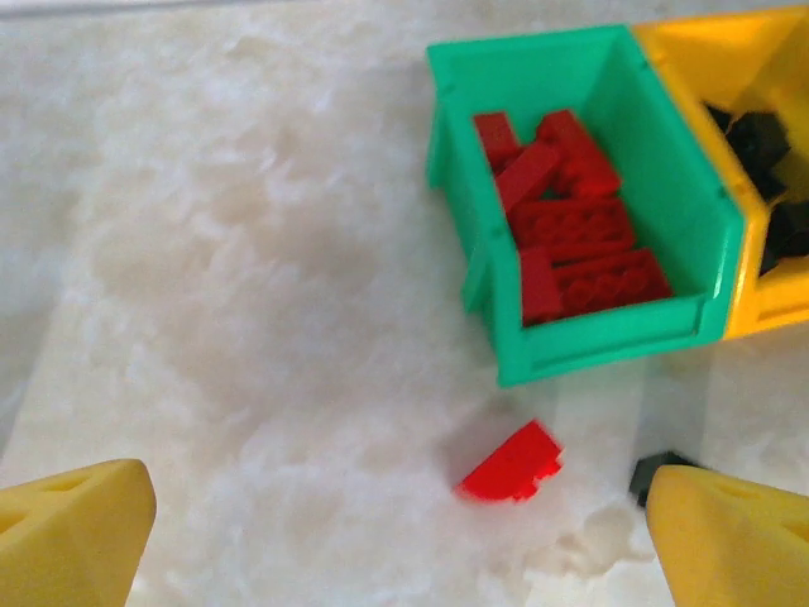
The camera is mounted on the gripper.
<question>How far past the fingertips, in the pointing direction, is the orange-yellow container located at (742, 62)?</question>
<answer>about 286 millimetres</answer>
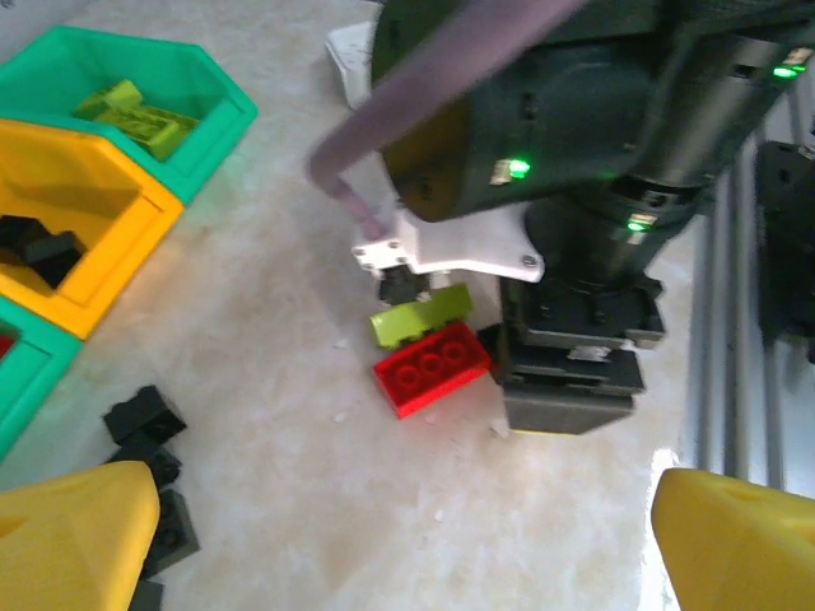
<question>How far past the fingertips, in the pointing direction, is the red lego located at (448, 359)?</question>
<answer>about 188 millimetres</answer>
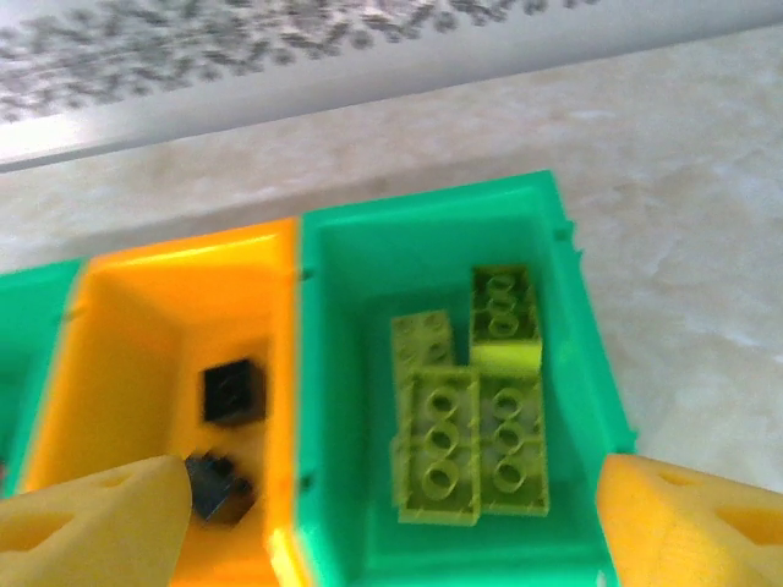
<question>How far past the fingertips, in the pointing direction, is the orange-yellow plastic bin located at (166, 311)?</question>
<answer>about 183 millimetres</answer>
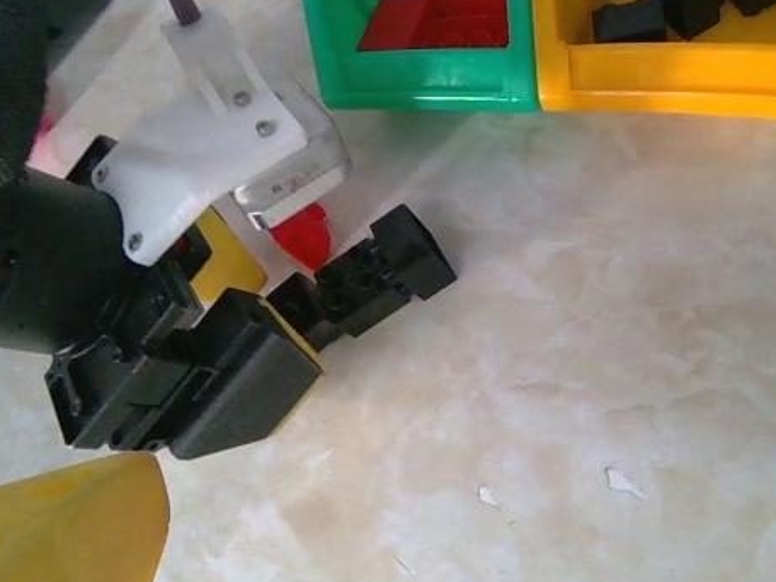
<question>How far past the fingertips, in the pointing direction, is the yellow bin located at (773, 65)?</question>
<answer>about 190 millimetres</answer>
